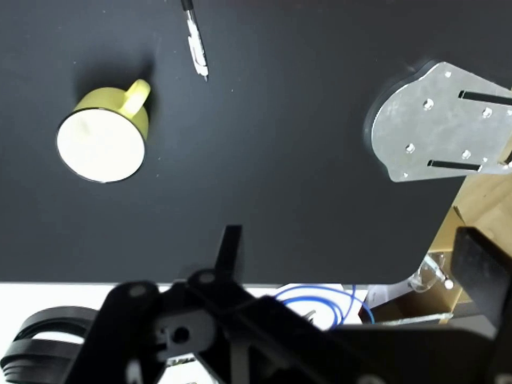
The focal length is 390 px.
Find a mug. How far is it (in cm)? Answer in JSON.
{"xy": [101, 139], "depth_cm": 44.0}
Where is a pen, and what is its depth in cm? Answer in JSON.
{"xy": [193, 39], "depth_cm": 47.7}
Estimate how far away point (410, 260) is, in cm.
77.6
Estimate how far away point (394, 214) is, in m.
0.696
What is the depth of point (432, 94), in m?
0.553
